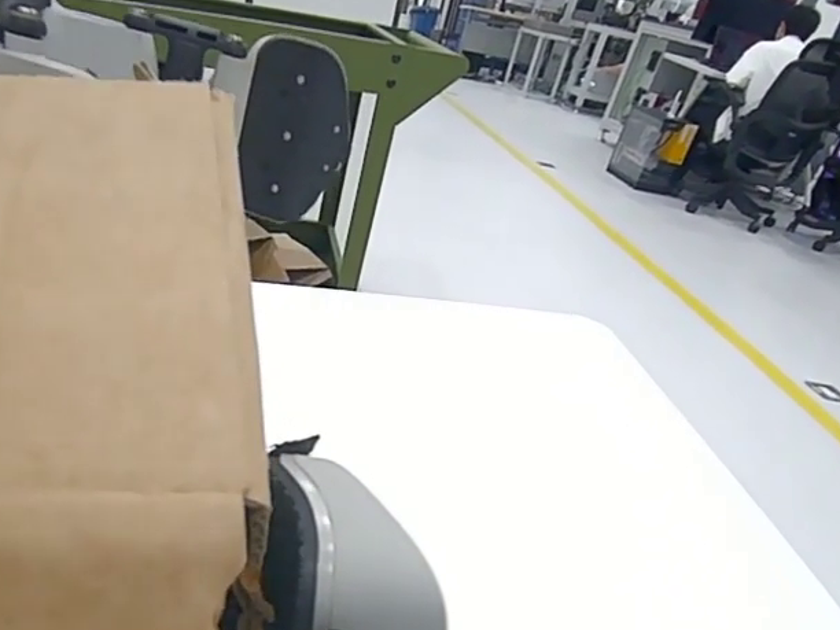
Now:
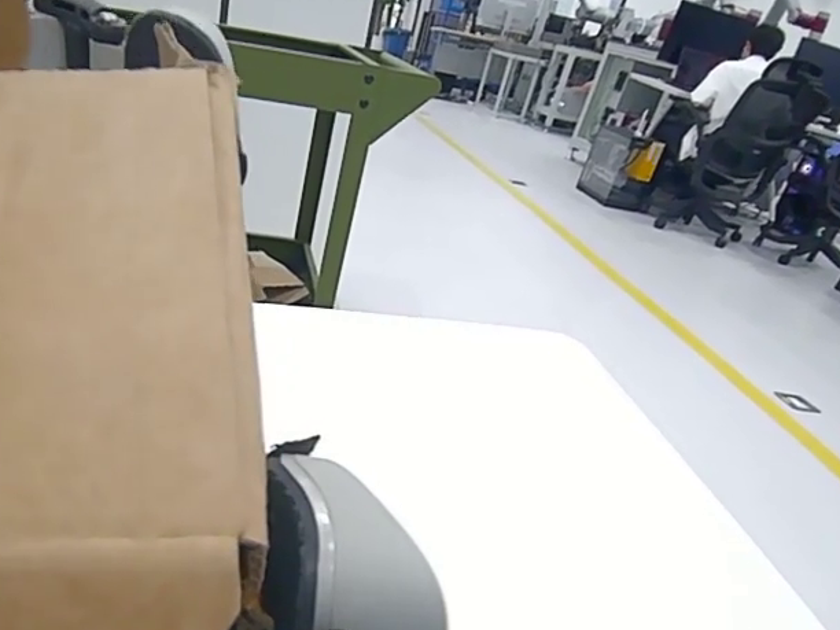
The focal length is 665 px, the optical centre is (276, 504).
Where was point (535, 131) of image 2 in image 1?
[565, 111]
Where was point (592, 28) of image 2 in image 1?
[625, 6]
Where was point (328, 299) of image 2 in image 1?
[351, 282]
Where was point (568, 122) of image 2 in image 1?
[599, 103]
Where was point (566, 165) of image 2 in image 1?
[596, 146]
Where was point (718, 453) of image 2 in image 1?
[745, 443]
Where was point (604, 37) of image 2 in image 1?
[637, 16]
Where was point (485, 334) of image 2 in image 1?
[509, 317]
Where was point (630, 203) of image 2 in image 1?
[661, 186]
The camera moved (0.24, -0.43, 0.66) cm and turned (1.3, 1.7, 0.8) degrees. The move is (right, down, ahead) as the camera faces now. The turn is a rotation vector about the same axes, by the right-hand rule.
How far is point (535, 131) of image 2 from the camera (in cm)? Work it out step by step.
In image 1: (565, 111)
Lens distortion: too large to triangulate
Depth by eye: about 580.6 cm
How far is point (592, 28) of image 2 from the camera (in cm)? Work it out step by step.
In image 1: (625, 6)
Lens distortion: too large to triangulate
Depth by eye: about 530.3 cm
